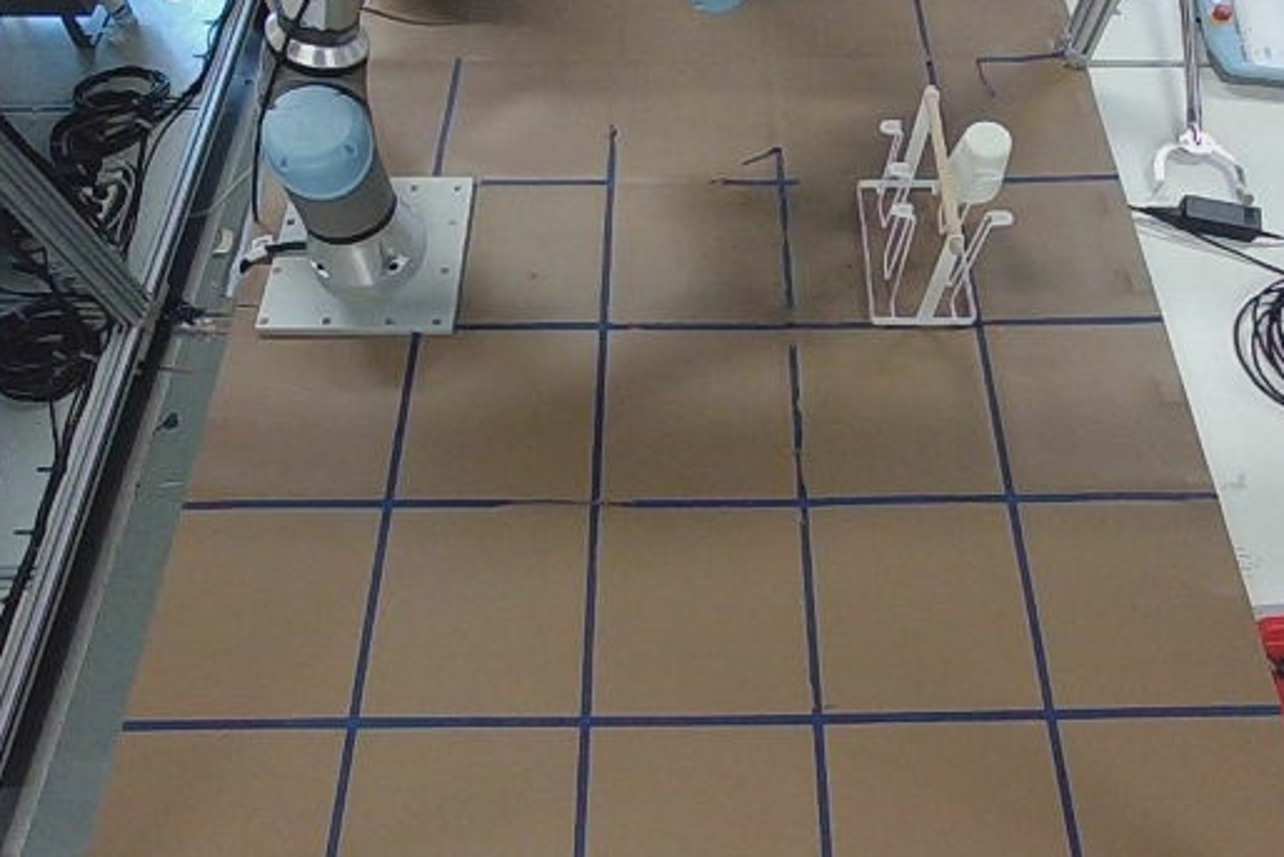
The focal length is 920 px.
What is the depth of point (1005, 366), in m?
1.148
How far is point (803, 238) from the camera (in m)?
1.253
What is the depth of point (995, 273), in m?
1.216
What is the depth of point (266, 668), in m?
0.974
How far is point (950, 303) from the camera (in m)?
1.187
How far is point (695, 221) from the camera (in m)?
1.266
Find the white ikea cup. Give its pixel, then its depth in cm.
(980, 161), 112.0 cm
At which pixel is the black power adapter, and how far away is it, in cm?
(1210, 216), 133.4 cm
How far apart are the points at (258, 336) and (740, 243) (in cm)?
63.6
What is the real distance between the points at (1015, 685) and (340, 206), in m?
0.912
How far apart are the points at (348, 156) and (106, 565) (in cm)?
132.5
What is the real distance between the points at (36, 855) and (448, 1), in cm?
163.6
